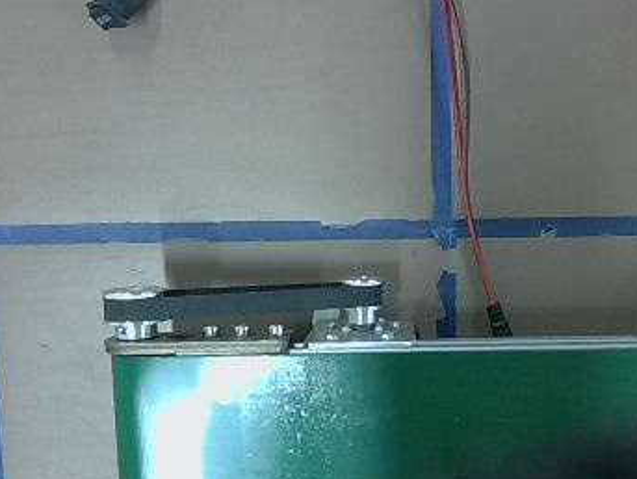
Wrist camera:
camera depth of the spot at pixel (x=158, y=435) ... 38.3 cm.
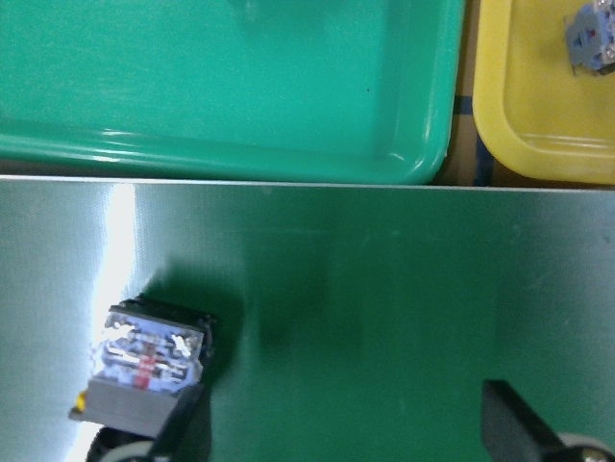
camera depth of the spot at pixel (x=310, y=60) ... 23.2 cm.
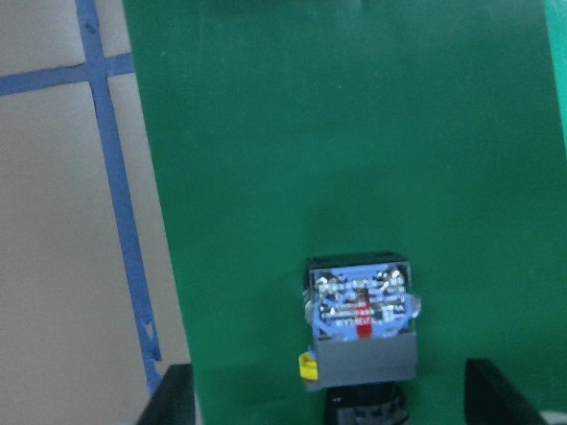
camera depth of the spot at pixel (x=253, y=394) ... 17.0 cm.
